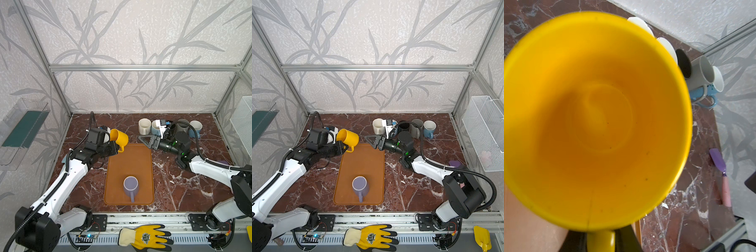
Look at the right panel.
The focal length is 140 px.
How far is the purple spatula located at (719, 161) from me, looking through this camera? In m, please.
0.64
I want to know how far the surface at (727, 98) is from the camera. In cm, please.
76
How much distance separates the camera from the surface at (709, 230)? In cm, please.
54
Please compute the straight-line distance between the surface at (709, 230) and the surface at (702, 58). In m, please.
0.52
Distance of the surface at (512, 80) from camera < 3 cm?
No.
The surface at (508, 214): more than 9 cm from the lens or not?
Yes.
